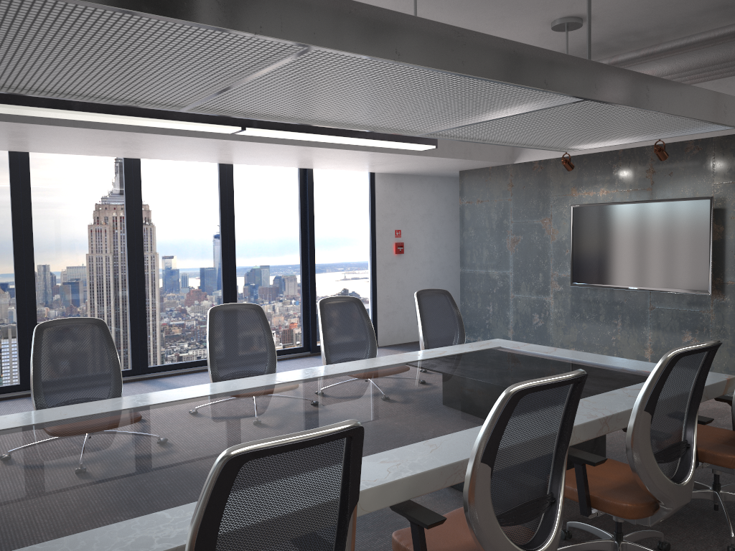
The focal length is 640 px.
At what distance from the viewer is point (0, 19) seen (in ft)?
6.54

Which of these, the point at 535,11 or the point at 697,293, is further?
the point at 697,293

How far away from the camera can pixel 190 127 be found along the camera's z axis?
472 cm

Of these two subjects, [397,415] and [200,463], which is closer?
[200,463]

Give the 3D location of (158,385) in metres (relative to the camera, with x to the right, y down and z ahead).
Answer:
(-2.33, 1.23, 7.11)

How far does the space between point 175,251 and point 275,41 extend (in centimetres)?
584

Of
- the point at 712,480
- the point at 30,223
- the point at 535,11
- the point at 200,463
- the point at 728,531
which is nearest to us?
the point at 200,463

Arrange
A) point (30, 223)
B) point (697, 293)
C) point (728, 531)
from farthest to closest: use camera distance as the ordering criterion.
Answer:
point (30, 223)
point (697, 293)
point (728, 531)

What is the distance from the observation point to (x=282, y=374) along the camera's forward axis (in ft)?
13.3

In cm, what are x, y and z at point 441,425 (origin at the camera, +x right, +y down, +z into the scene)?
(34, 69, 292)

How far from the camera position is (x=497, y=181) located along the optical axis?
334 inches

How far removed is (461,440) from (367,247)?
668 cm

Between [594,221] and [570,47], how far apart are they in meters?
2.07

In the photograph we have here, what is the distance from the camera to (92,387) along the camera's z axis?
3.70m

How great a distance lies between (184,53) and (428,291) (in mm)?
3404

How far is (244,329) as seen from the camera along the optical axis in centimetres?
440

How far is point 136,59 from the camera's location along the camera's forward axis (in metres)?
2.46

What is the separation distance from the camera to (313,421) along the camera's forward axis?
3.02 metres

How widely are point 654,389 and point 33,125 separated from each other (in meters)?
4.80

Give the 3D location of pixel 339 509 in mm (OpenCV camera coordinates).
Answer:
(-78, 642, 1743)

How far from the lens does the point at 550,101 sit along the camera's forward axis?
3360mm

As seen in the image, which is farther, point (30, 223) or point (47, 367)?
point (30, 223)

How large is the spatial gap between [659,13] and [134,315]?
6.09 meters
